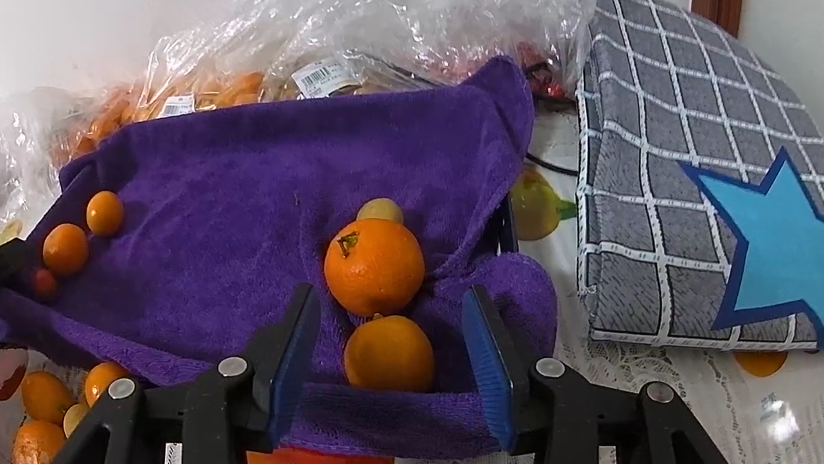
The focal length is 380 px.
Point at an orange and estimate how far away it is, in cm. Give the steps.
Position in the image: (374, 263)
Opposite edges: (324, 272), (423, 261)
Apparent size = sqrt((423 - 324)^2 + (272 - 261)^2) = 100 px
True size: about 4.1 cm
Distance = focal length * true size / apparent size = 380 * 4.1 / 100 = 15.6 cm
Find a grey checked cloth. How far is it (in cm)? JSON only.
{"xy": [668, 88], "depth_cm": 21.2}
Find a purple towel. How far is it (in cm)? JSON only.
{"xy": [236, 201], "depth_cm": 24.1}
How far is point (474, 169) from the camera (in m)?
0.221
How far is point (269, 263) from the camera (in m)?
0.196
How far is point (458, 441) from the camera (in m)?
0.105
